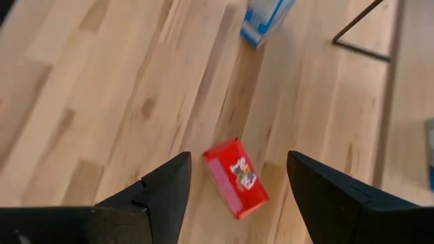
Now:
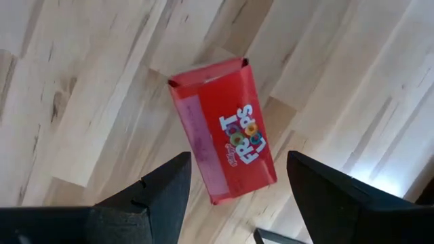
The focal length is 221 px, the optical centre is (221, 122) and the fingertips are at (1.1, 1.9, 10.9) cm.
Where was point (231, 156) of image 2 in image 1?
[239, 186]
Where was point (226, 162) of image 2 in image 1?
[238, 189]
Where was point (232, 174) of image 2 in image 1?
[242, 196]
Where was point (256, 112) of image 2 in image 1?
[247, 160]
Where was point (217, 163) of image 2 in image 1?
[233, 191]
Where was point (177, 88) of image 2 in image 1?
[207, 156]
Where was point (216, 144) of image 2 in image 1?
[230, 180]
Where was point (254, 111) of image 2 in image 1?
[246, 160]
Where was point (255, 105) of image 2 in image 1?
[246, 157]
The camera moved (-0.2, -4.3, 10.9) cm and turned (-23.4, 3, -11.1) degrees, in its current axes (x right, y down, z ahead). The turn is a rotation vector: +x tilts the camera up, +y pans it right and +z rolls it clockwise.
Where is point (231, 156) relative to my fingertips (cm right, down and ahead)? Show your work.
In image 1: (239, 186)
Lens distortion: small
With the camera's turn undone = (239, 186) rotated by (23.4, -3, 11.1) degrees = (223, 95)
Disparity in y = 95 - 156 = -61 px
Pixels from centre = 95 - 122 = -27 px
Depth = (focal length * move down - pixels from centre * move ahead) / disparity = (221 * (-4.3) - (-27) * 10.9) / (-61) = (-950.3 - (-294.3)) / (-61) = -656 / (-61) = 10.8 cm
Right of the camera = (x - centre x) * depth / focal length = (231 - 221) * 10.8 / 221 = 0.5 cm
Down from the camera = (y - centre y) * depth / focal length = (156 - 122) * 10.8 / 221 = 1.7 cm
Offset = (right, down, depth) - fingertips = (0.5, 1.7, 10.8) - (1.1, 1.9, 10.9) = (-0.6, -0.2, -0.1) cm
Between the fingers? yes
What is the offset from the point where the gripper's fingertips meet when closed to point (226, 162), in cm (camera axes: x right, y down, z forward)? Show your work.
In image 1: (238, 189)
Lens distortion: small
With the camera's turn undone = (238, 189) rotated by (23.4, -3, 11.1) degrees = (222, 98)
Disparity in y = 98 - 162 = -64 px
Pixels from centre = 98 - 122 = -24 px
Depth = (focal length * move down - pixels from centre * move ahead) / disparity = (221 * (-4.3) - (-24) * 10.9) / (-64) = (-950.3 - (-261.6)) / (-64) = -688.7 / (-64) = 10.8 cm
Right of the camera = (x - centre x) * depth / focal length = (226 - 221) * 10.8 / 221 = 0.2 cm
Down from the camera = (y - centre y) * depth / focal length = (162 - 122) * 10.8 / 221 = 2.0 cm
Offset = (right, down, depth) - fingertips = (0.2, 2.0, 10.8) - (1.1, 1.9, 10.9) = (-0.9, 0.1, -0.1) cm
Between the fingers? yes
